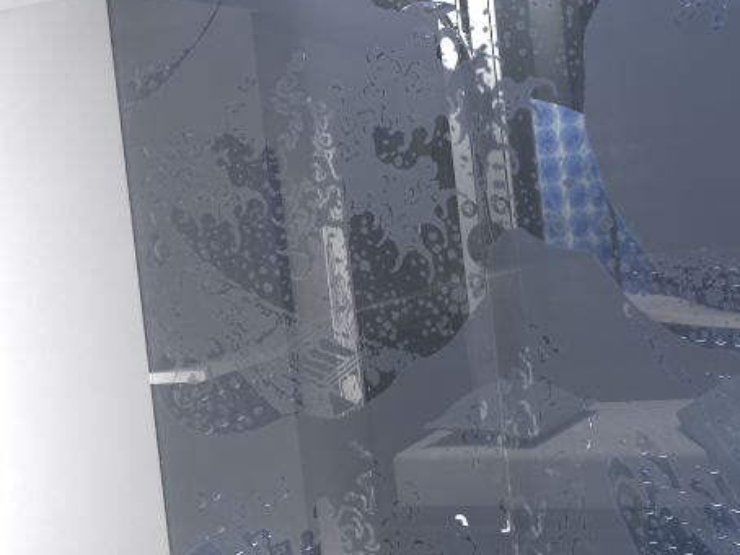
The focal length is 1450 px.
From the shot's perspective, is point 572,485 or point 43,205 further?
point 43,205

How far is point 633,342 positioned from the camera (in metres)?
3.54

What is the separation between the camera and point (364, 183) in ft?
12.4

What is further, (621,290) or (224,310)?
(224,310)

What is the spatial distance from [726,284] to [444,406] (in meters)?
0.79

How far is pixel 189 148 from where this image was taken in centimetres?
397

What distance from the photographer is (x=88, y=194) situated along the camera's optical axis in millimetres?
4137

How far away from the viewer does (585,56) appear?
351cm

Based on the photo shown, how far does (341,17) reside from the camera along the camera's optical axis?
12.3 ft

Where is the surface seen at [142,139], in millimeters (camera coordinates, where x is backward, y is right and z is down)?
(-4025, -640, -389)

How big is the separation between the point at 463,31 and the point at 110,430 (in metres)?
1.56

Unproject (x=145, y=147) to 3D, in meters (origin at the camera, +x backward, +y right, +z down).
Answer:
(-4.02, -0.63, -0.37)

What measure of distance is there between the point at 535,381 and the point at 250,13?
1.24 m

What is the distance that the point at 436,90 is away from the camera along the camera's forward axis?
3686 millimetres

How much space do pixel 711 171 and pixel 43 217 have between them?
192 cm

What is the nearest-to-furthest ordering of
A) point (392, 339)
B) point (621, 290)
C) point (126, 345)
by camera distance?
1. point (621, 290)
2. point (392, 339)
3. point (126, 345)

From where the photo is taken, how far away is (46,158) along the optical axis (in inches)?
165

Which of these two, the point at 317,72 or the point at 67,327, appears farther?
the point at 67,327

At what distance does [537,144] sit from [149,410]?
1.38 metres

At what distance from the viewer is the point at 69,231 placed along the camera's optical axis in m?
4.17

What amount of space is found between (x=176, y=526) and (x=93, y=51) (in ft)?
4.52

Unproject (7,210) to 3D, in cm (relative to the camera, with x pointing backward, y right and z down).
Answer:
(-425, -108, -20)

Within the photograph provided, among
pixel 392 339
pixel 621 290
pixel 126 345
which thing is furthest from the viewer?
pixel 126 345
